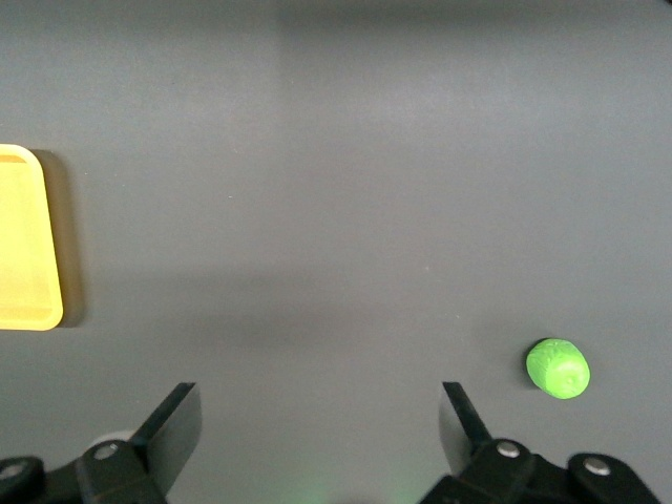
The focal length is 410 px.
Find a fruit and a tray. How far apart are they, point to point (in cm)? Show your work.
Fruit: at (558, 368), depth ≈ 53.5 cm
Tray: at (47, 305), depth ≈ 60.9 cm
Offset in the image plane ≈ 73.5 cm
Depth offset = 60.9 - 53.5 = 7.4 cm
Distance = sqrt(offset in the image plane^2 + depth offset^2) = sqrt(73.5^2 + 7.4^2) = 73.9 cm
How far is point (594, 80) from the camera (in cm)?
51.1
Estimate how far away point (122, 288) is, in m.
0.600
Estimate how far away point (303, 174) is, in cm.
55.2
